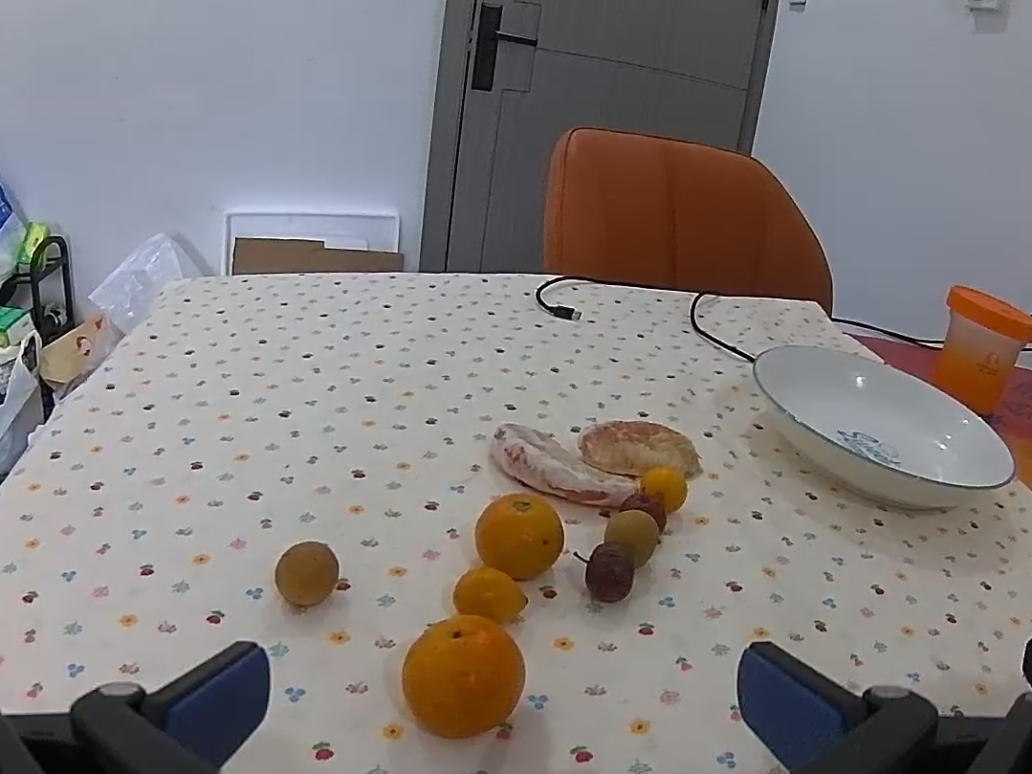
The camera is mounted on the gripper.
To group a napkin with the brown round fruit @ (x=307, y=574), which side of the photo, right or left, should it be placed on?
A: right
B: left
B
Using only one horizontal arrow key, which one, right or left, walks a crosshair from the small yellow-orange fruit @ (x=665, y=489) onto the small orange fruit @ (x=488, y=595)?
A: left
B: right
A
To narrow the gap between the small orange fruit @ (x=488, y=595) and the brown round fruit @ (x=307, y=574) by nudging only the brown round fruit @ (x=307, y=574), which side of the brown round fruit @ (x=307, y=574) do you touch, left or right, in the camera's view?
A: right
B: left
B
